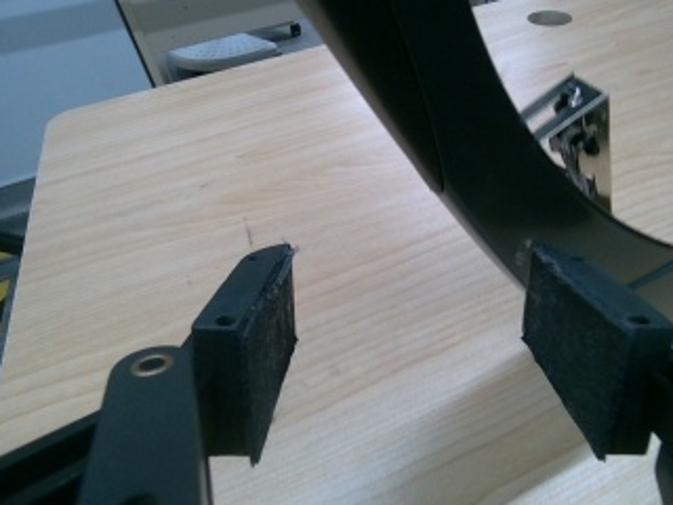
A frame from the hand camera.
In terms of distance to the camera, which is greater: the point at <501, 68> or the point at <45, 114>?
The point at <45, 114>
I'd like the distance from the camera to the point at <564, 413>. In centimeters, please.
Roughly 19.7cm
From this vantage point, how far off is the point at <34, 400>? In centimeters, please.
Roughly 24.1cm
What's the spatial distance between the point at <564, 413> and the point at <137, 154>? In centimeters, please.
Roughly 37.5cm
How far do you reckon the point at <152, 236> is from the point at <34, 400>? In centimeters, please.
Roughly 12.1cm
